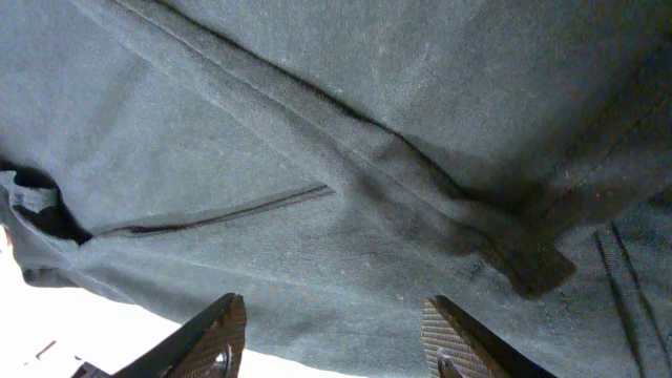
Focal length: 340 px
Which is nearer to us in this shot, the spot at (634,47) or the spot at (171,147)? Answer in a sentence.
Between the spot at (634,47) and the spot at (171,147), the lens is nearest to the spot at (634,47).
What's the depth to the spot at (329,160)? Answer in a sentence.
Measured from the camera, the spot at (329,160) is 14.1 centimeters away.
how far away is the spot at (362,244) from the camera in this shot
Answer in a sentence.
The image puts the spot at (362,244) at a depth of 15.5 centimeters.
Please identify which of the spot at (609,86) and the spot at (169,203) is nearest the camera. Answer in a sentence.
Between the spot at (609,86) and the spot at (169,203), the one more in the foreground is the spot at (609,86).
